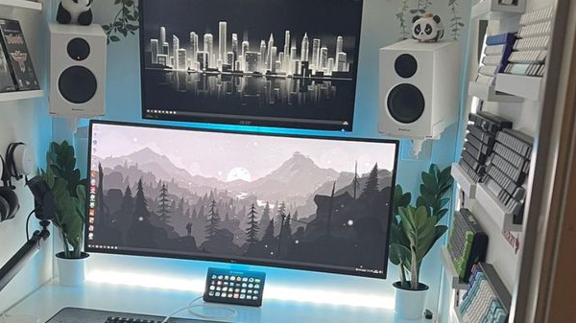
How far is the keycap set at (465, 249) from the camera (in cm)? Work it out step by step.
Endpoints: (470, 212), (460, 281)
True size ≈ 15.2 cm
Size in pixels = √((470 - 460)² + (281 - 212)²) = 70 px
Focal length ≈ 800 px
Distance from the camera = focal length × true size / size in pixels = 800 × 15.2 / 70 = 173.7 cm
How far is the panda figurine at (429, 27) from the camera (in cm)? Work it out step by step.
Endpoints: (410, 29), (444, 29)
True size ≈ 9.5 cm
Size in pixels = 444 - 410 = 34 px
Distance from the camera = focal length × true size / size in pixels = 800 × 9.5 / 34 = 223.5 cm
